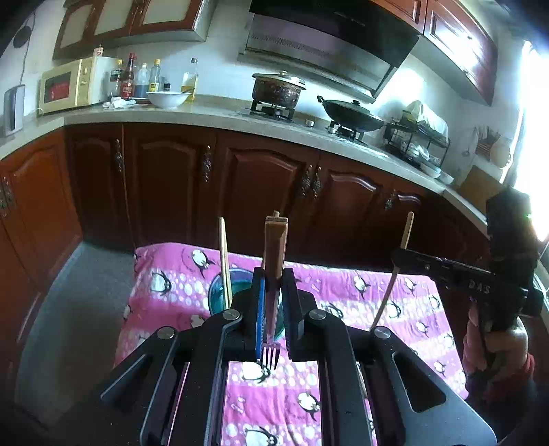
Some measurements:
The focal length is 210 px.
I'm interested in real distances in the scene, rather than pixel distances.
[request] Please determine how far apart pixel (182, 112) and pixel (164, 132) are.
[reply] about 110 millimetres
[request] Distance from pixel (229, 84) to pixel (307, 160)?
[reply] about 723 millimetres
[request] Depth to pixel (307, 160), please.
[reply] about 775 millimetres
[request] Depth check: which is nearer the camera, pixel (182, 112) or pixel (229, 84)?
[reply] pixel (182, 112)
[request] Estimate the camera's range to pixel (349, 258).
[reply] about 1106 millimetres
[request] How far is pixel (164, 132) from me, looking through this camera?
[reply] about 656 millimetres
